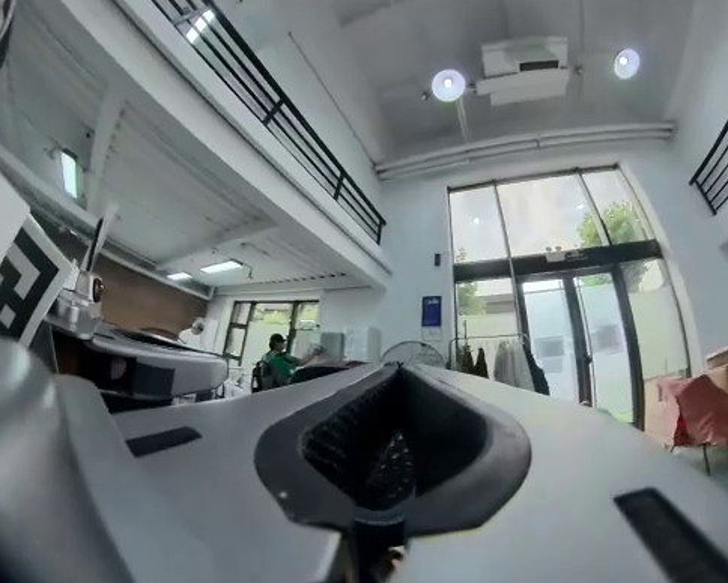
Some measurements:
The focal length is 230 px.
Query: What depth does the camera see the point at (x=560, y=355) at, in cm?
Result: 236.5
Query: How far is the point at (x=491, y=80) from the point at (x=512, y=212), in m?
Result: 2.250
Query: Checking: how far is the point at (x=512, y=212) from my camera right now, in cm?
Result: 319.7
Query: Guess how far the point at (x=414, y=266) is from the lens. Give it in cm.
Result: 357.1
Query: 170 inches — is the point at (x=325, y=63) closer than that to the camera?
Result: Yes.
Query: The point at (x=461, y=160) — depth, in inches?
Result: 132.9
